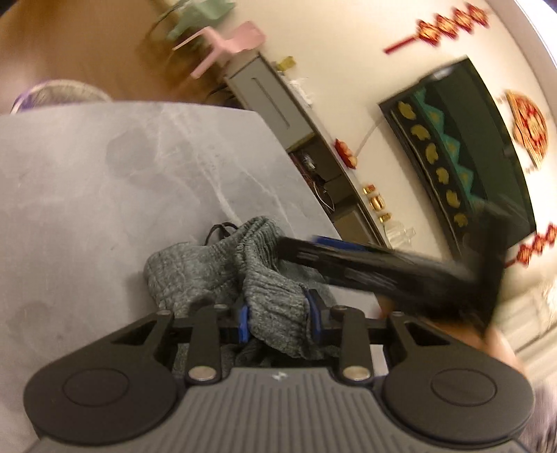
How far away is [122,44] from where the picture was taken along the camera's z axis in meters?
0.958

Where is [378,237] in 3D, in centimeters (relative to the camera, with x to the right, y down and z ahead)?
(59.0, 0.0, 149.1)

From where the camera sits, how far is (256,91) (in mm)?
1398

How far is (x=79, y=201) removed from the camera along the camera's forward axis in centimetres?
12.3

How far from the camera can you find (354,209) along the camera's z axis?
1.436 meters

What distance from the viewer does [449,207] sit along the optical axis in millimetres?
1505

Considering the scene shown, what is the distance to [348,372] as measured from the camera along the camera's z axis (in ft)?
0.201

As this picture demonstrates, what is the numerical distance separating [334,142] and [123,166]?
1.676 m

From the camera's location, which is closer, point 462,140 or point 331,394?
point 331,394

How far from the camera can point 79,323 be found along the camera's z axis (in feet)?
0.317

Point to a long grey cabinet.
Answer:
[275,105]

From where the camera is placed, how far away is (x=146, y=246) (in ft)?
0.512

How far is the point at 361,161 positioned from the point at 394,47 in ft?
2.927

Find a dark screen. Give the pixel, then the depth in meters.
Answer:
(470,157), 1.333 meters

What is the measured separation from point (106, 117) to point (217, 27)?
2194mm

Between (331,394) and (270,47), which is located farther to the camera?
(270,47)

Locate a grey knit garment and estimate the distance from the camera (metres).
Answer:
(209, 265), 0.161 metres

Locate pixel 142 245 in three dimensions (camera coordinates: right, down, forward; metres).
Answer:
(-0.089, 0.005, 0.154)

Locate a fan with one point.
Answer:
[59,96]

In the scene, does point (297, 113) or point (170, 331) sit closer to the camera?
point (170, 331)

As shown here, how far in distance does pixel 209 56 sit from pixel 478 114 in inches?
72.17
